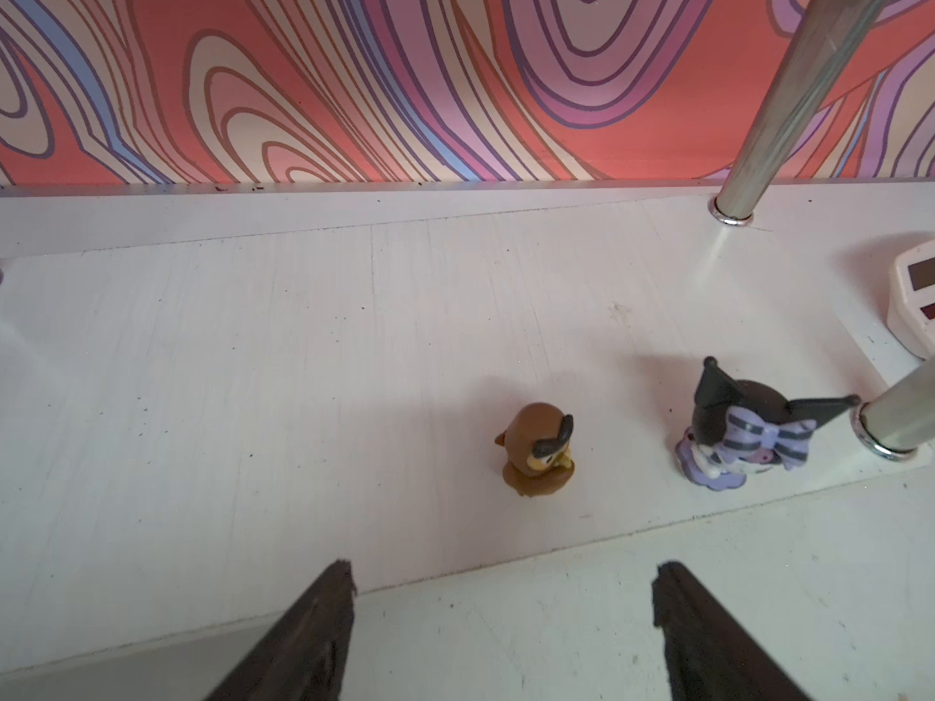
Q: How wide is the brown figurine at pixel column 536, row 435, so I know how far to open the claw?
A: I'd put it at 2.4 centimetres.
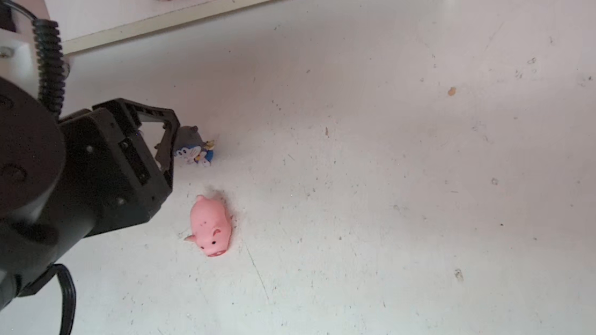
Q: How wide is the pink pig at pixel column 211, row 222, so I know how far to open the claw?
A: I'd put it at 3.5 centimetres.
